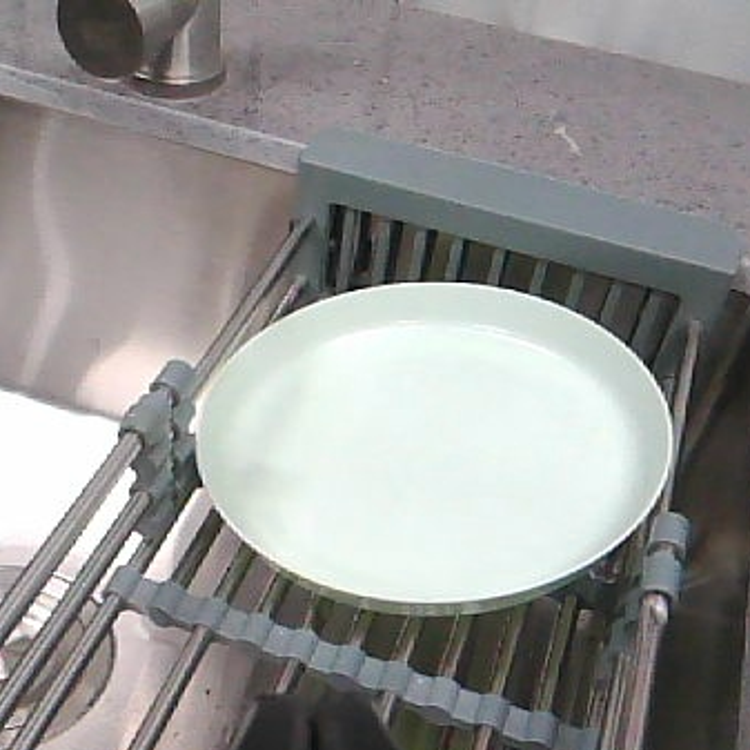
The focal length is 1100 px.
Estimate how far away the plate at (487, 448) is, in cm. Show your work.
Real size: about 17.0 cm
Edge pixels: (199, 448), (670, 448)
Size in pixels = 670 - 199 = 471 px
Depth = focal length * real size / size in pixels = 1100 * 17.0 / 471 = 39.7 cm
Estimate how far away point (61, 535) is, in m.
0.34
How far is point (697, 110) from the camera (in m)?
0.55
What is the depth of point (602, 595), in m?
0.37
